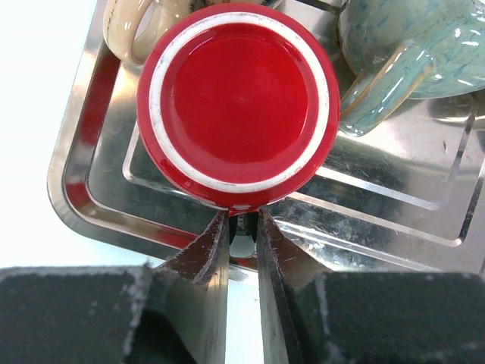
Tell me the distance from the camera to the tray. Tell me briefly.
20.7 cm from the camera.
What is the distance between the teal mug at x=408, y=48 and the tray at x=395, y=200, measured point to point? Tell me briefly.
About 10.8 cm apart.
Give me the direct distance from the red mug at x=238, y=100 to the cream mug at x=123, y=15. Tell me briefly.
7.0 cm
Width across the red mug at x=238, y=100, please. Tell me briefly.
Around 8.2 cm across.
